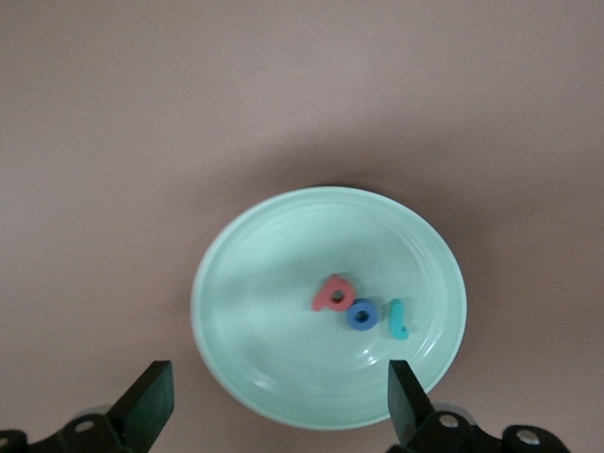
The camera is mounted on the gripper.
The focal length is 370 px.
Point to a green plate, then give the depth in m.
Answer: (265, 303), 0.285 m
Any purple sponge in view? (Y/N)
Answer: N
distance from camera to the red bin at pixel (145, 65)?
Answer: Not found
